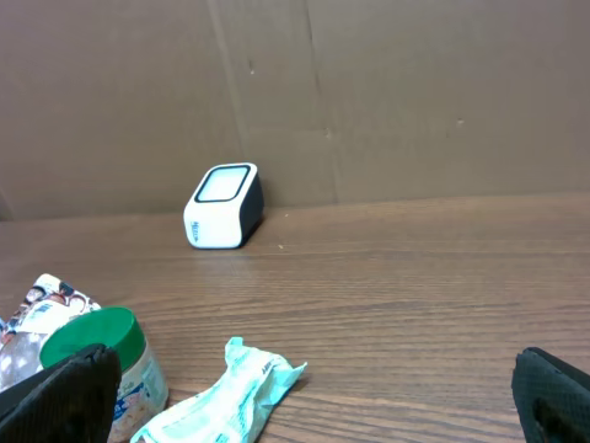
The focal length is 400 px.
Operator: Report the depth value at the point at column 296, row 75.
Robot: 58.0 cm
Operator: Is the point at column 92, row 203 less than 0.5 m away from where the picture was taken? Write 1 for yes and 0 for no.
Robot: 0
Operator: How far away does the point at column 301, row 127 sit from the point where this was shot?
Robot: 61.6 cm
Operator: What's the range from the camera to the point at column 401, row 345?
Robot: 34.4 cm
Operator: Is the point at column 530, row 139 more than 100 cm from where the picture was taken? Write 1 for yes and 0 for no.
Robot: 0
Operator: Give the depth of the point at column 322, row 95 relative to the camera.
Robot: 58.1 cm
